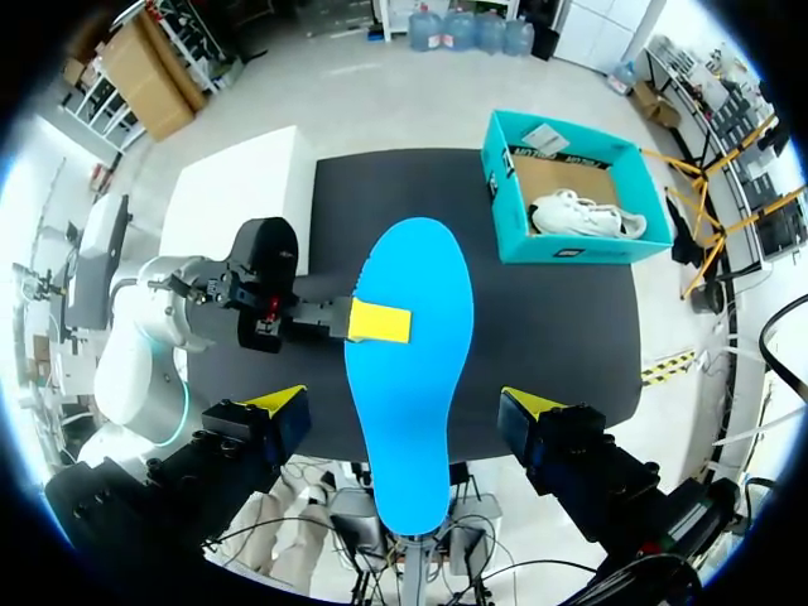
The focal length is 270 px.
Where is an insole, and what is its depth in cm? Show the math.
Position in the image: (402, 384)
Edges: (346, 367), (457, 382)
Apparent span = sqrt((457 - 346)**2 + (382 - 367)**2) = 112 px
Actual span ~ 7.8 cm
Depth = focal length * actual span / apparent span = 270 * 7.8 / 112 = 18.8 cm
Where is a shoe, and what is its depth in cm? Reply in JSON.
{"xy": [557, 213], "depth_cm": 46.7}
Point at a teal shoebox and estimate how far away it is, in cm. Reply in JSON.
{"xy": [534, 154], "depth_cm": 54.0}
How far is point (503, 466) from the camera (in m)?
1.095
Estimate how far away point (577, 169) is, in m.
0.543
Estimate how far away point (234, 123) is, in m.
1.656
